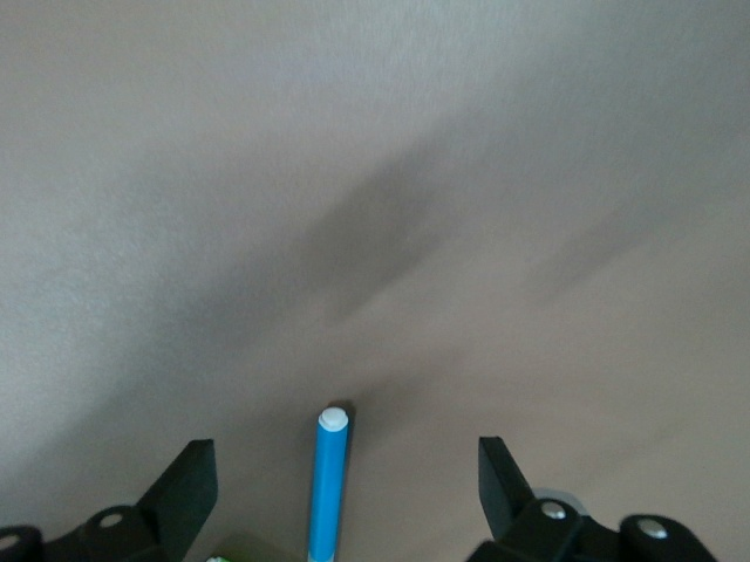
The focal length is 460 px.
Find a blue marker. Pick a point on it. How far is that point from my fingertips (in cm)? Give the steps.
Where the fingertips would meet: pixel (348, 447), depth ≈ 16.4 cm
Blue marker: pixel (331, 480), depth ≈ 23.4 cm
Ahead = object depth - fingertip depth = 23.4 - 16.4 = 7.0 cm
Right of the fingertips ≈ -1.3 cm
Down from the fingertips ≈ 4.3 cm
Straight-line distance = √(ahead² + right² + down²) = √(7.0² + (-1.3)² + 4.3²) = 8.3 cm
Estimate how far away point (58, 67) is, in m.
0.175
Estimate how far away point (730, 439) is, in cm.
26.4
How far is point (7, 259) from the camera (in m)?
0.199
